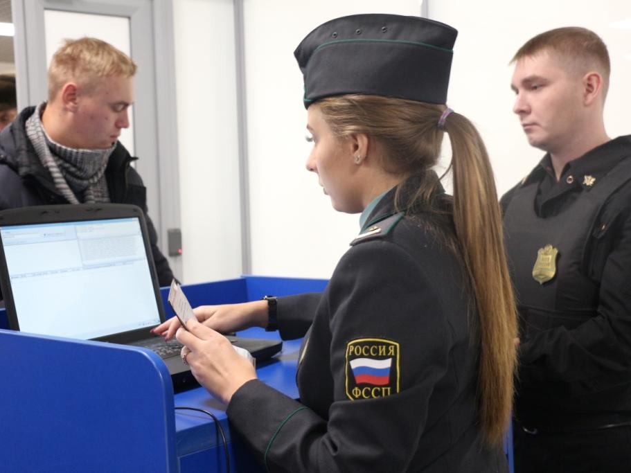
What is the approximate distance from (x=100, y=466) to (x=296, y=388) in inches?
13.1

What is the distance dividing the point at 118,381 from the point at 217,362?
16 centimetres

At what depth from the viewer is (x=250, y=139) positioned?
12.5ft

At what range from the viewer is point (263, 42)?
3.67 metres

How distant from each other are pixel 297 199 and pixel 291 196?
47 millimetres

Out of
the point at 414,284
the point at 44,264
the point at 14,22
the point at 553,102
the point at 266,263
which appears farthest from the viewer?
the point at 266,263

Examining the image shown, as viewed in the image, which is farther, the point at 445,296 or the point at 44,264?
the point at 44,264

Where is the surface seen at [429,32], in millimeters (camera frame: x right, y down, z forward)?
(159, -285, 1020)

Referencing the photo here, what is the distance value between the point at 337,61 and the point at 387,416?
478 millimetres

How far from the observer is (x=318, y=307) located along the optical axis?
96 cm

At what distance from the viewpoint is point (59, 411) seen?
0.93 m

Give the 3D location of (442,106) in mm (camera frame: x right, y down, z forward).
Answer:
(181, -184, 1035)

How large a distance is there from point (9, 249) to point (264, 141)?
2.57 m

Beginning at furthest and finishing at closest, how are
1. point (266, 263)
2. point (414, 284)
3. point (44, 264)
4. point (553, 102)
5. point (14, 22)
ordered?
1. point (266, 263)
2. point (14, 22)
3. point (553, 102)
4. point (44, 264)
5. point (414, 284)

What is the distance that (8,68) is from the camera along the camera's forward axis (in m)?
8.01

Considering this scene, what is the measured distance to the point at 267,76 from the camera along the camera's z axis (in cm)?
367

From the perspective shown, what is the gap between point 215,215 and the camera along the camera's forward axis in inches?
150

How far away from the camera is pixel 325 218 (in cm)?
337

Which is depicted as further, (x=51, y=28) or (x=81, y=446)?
(x=51, y=28)

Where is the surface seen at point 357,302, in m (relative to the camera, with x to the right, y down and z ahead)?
(0.05, 0.08, 0.87)

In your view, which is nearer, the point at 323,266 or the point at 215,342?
the point at 215,342

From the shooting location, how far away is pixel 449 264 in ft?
3.06

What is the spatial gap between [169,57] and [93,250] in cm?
235
